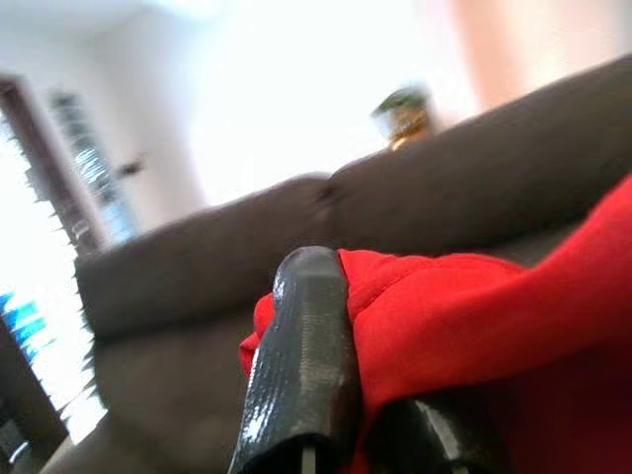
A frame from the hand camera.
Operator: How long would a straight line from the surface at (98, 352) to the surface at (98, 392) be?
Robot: I'd say 9.4 cm.
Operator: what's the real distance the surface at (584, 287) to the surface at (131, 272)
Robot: Around 92.1 cm, point to point.
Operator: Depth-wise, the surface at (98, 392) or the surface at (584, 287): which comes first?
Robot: The surface at (584, 287) is the nearer one.
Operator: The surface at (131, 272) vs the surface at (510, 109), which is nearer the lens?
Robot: I'd say the surface at (510, 109).
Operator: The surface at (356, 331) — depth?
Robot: I'd estimate 6.1 cm.
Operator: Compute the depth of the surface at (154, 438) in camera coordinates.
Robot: Its depth is about 85.4 cm.
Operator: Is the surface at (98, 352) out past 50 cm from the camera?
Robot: Yes
